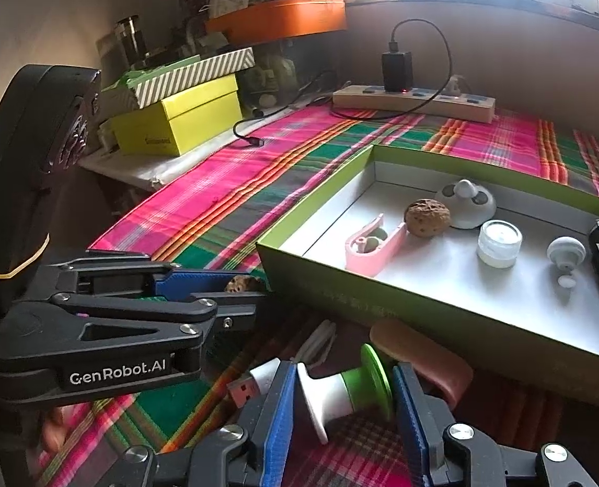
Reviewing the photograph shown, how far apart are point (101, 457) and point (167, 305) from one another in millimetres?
106

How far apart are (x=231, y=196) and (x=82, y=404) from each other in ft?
0.723

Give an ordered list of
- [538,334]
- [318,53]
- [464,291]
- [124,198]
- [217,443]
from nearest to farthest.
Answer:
[217,443] → [538,334] → [464,291] → [318,53] → [124,198]

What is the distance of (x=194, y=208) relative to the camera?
304 mm

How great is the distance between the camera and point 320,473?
0.341 feet

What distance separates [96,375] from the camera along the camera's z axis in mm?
76

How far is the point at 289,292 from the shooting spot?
176 millimetres

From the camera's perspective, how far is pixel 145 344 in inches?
3.48

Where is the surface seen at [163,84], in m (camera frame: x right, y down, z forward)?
(-0.202, -0.235, 0.399)

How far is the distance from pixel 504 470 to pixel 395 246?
5.83 inches

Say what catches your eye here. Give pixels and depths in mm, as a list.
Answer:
- USB stick [253, 384]: 124 mm
- green-and-white spool [349, 392]: 108 mm

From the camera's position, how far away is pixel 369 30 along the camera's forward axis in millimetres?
546

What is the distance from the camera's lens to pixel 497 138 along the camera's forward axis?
32.5 cm

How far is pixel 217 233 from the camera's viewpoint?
0.258m

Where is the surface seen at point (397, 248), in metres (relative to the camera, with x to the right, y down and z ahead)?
(0.060, 0.003, 0.191)

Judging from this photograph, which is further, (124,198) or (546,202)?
(124,198)

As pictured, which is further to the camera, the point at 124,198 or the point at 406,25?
the point at 124,198

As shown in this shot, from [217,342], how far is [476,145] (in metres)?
0.326
